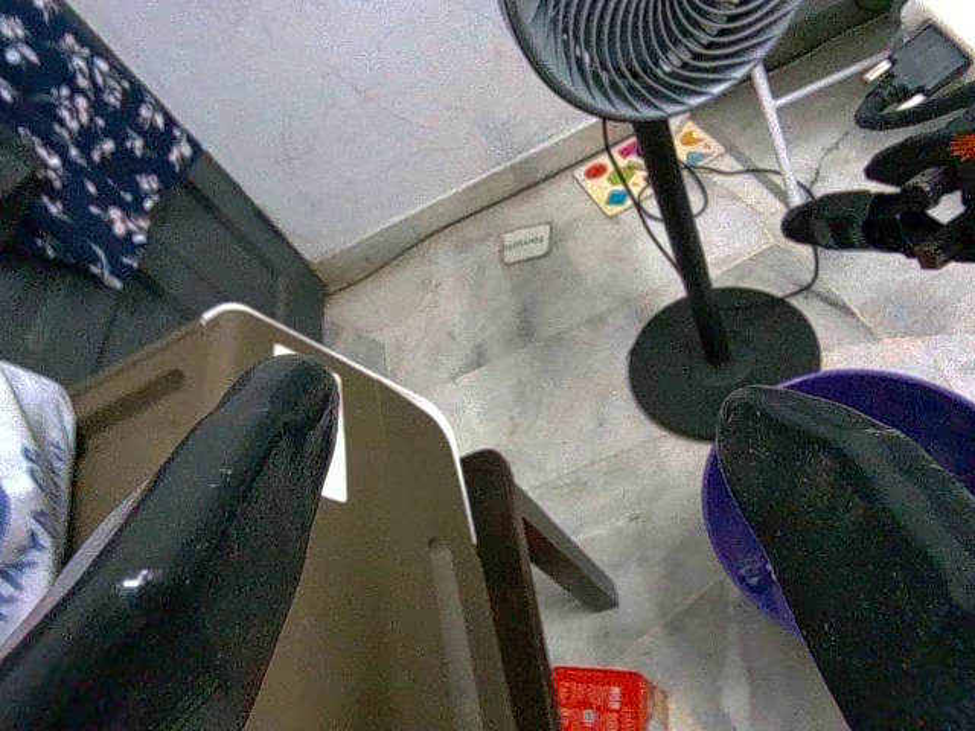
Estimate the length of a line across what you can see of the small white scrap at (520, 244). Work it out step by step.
Physical span ≈ 10.7 cm
Endpoints: (501, 249), (549, 239)
Apparent span = √((549 − 501)² + (249 − 239)²) = 49 px
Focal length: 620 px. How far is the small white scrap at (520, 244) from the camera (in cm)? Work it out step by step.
Depth = focal length × physical span / apparent span = 620 × 10.7 / 49 = 135.4 cm
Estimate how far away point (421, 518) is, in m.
0.393
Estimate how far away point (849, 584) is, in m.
0.071
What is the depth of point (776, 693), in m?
0.746
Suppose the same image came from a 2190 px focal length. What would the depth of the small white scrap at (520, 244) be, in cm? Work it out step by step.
Depth = focal length × physical span / apparent span = 2190 × 10.7 / 49 = 478.2 cm
